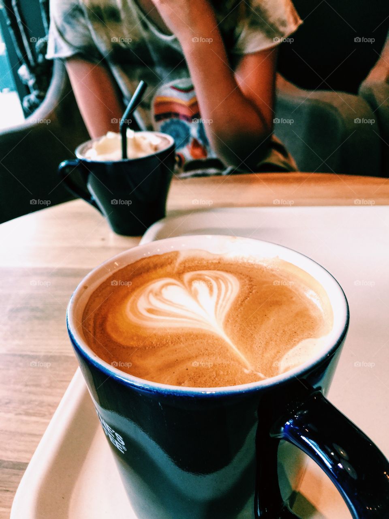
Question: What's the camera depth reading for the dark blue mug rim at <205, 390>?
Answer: 196 mm

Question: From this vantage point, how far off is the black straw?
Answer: 456 mm

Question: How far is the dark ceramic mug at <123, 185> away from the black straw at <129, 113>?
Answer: 66 mm

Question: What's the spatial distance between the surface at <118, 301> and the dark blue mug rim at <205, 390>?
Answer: 98 mm

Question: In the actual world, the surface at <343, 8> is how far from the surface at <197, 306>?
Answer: 513 mm

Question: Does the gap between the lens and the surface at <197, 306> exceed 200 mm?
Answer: Yes

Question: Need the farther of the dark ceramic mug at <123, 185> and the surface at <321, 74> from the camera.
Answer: The surface at <321, 74>

